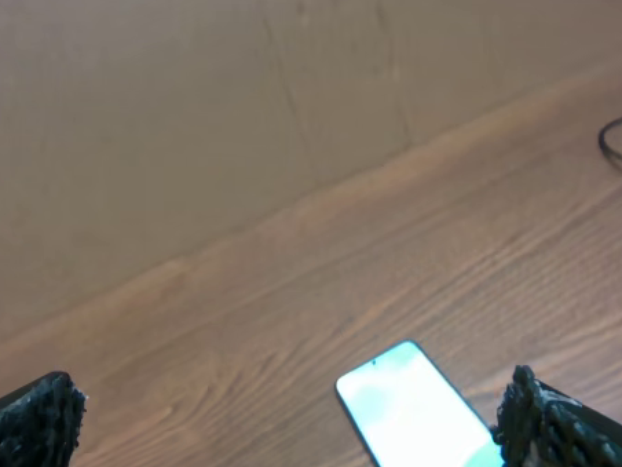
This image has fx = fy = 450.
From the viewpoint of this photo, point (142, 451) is 37.2 centimeters away.
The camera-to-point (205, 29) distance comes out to 51.3 centimeters.
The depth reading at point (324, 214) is 58.8 centimeters.
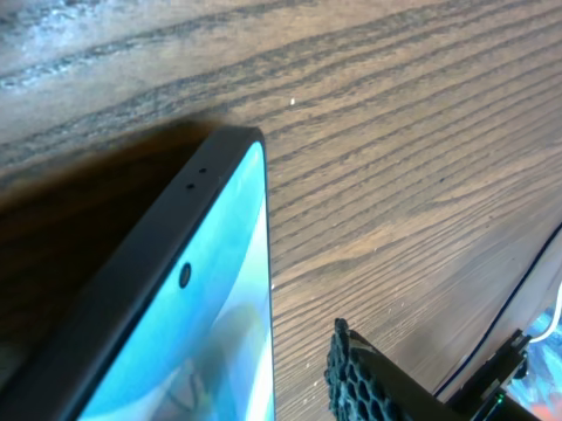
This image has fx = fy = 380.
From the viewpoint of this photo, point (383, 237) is 15.7 centimeters away.
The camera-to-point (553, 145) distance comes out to 25.6 centimeters.
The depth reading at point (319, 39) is 8.8 centimeters.
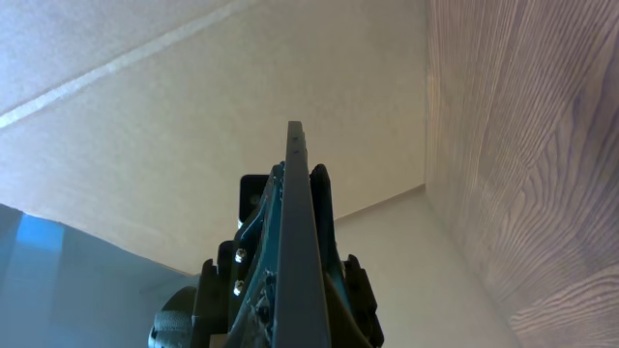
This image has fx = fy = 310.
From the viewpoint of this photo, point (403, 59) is 52.6 centimeters away.
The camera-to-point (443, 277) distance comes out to 85.6 centimeters.
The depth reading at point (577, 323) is 45.2 centimeters.
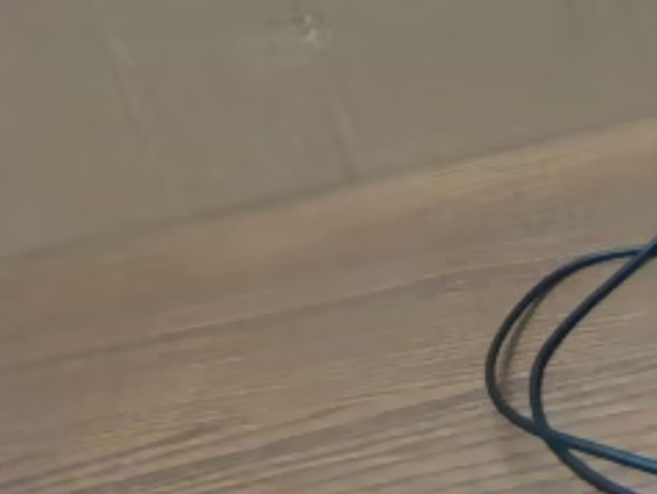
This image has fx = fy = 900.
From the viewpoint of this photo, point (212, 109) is 66.1 centimeters away.
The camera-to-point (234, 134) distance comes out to 66.7 centimeters.
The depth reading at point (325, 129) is 64.9 centimeters.
